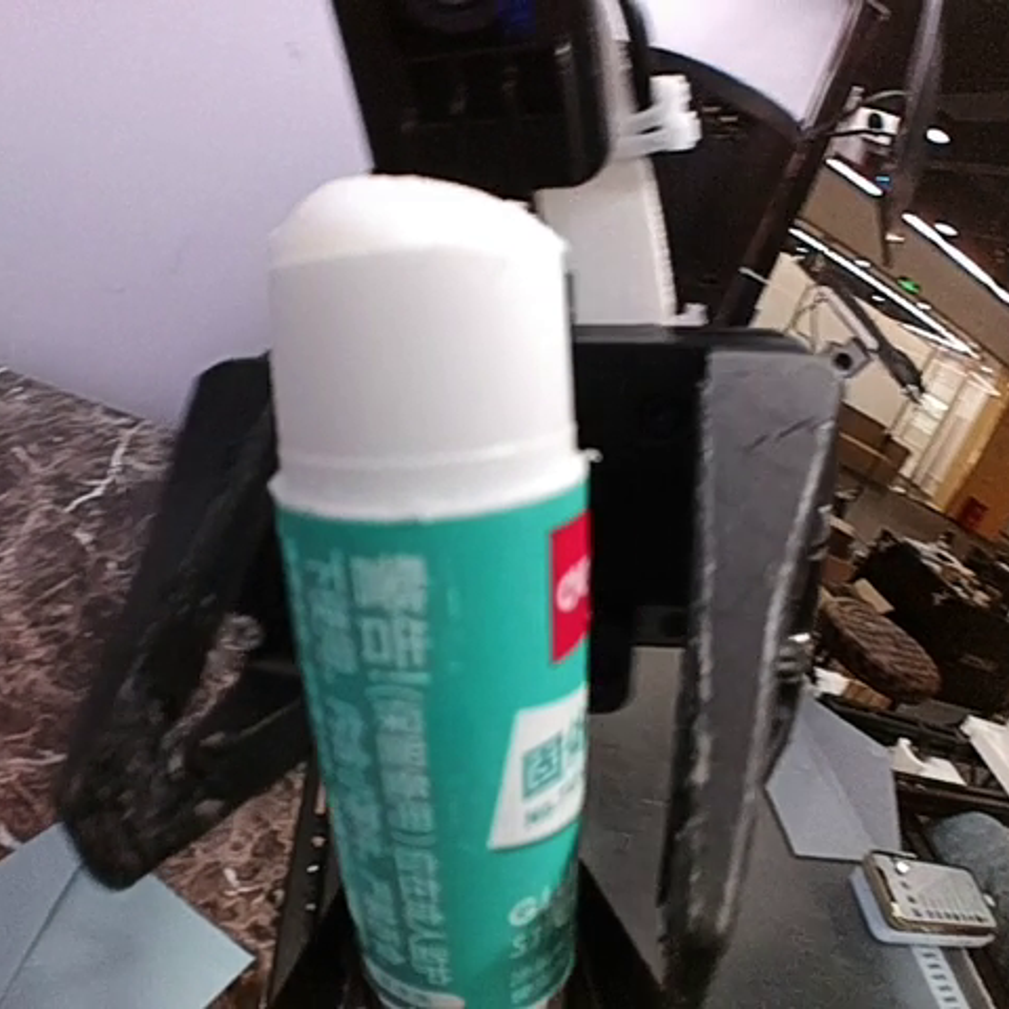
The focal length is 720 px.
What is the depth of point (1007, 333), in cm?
358.3
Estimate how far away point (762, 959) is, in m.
0.359
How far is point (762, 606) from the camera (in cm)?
6.7
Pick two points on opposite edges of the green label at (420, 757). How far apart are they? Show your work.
Physical size ~ 2.1 cm
Edges: (323, 766), (584, 743)
Apparent size = sqrt((584 - 323)**2 + (766 - 743)**2) = 262 px
